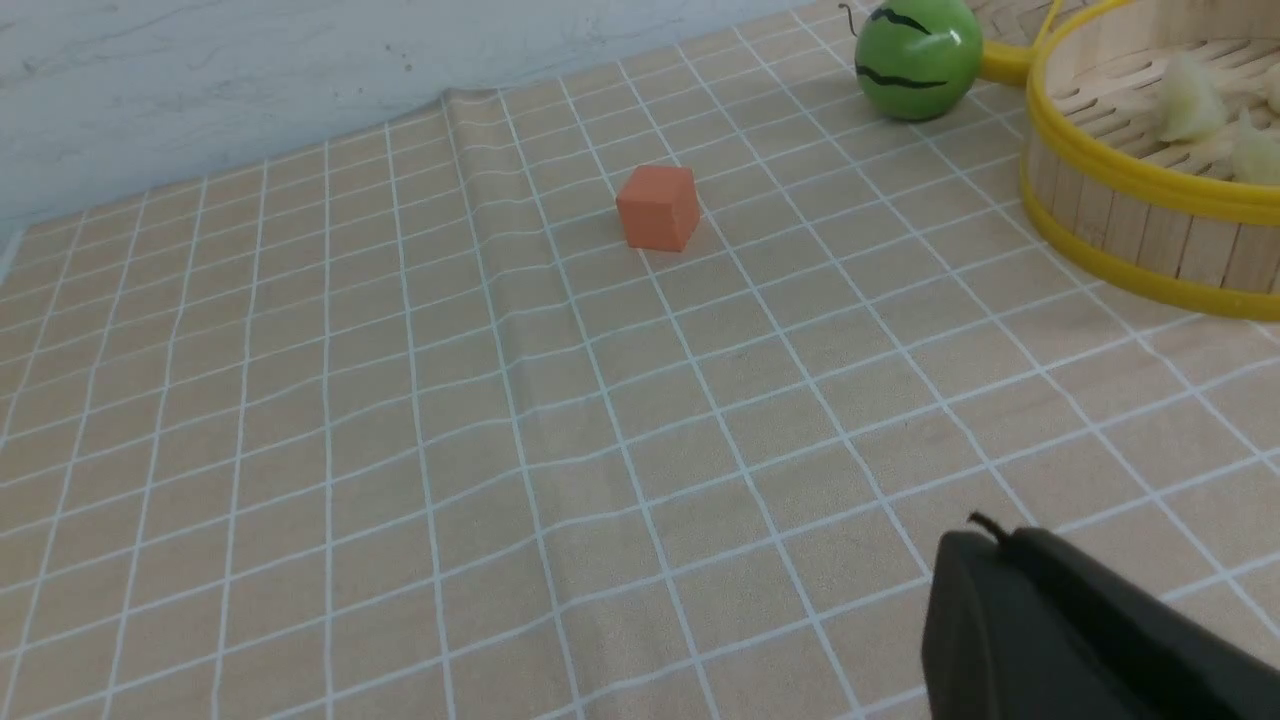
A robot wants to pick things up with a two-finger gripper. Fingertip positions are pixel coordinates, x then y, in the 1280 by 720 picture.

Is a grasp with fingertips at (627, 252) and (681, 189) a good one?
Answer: Yes

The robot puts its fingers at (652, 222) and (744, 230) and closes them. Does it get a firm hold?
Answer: No

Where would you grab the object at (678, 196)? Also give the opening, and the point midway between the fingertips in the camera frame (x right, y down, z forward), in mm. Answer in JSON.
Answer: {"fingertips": [[607, 207], [730, 225]], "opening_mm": 84, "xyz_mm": [13, -93, 541]}

